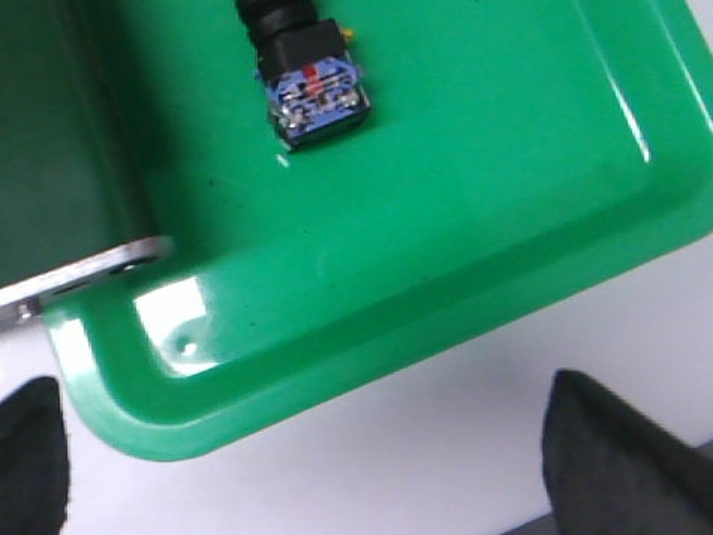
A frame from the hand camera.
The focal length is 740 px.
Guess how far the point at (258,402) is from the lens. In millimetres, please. Roughly 255 millimetres
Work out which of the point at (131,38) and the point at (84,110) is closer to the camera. The point at (84,110)
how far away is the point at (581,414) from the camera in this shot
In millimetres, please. Roughly 104 millimetres
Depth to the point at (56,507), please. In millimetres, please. Roughly 104 millimetres
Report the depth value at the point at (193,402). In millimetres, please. Roughly 263 millimetres
